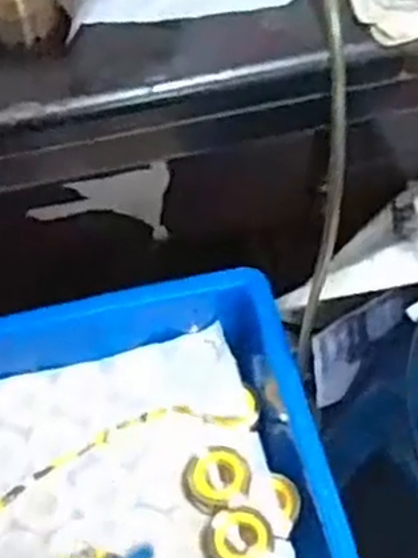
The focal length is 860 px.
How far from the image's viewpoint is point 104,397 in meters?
0.610

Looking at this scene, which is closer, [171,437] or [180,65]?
[180,65]

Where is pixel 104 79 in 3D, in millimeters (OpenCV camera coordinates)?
(-53, -100, 439)

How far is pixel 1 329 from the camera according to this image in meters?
0.599

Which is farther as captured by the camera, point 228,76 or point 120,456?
point 120,456

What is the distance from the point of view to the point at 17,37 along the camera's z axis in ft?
1.404

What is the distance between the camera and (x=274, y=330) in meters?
0.583

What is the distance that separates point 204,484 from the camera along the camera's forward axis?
552mm

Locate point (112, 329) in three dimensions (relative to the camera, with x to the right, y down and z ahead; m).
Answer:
(-0.070, 0.037, 0.618)

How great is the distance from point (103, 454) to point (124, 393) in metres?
0.048

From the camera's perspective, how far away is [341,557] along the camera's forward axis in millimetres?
502

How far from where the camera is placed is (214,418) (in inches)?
23.52

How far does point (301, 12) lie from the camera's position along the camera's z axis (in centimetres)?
44.7

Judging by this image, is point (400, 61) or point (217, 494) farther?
point (217, 494)

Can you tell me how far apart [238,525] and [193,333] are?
147mm

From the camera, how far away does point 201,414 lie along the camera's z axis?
600 millimetres

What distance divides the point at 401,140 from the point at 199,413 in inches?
9.63

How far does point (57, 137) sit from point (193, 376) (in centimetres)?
22.9

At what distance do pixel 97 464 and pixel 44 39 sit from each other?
11.42 inches

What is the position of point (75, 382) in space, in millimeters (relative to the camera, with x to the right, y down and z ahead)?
(-97, 75, 616)

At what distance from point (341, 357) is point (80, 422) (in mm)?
255
